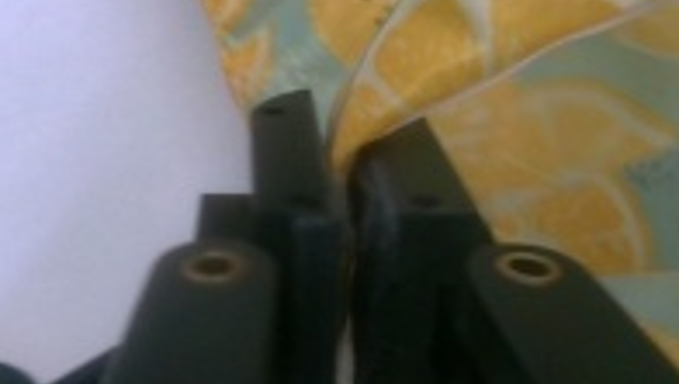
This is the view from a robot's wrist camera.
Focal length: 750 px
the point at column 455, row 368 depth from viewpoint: 8.4 cm
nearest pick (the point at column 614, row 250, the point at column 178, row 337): the point at column 178, row 337
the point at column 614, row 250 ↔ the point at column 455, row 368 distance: 10.1 cm
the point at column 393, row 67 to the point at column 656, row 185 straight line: 8.7 cm
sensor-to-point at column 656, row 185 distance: 17.4 cm
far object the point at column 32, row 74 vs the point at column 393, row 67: the point at column 32, row 74
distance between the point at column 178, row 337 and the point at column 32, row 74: 17.0 cm
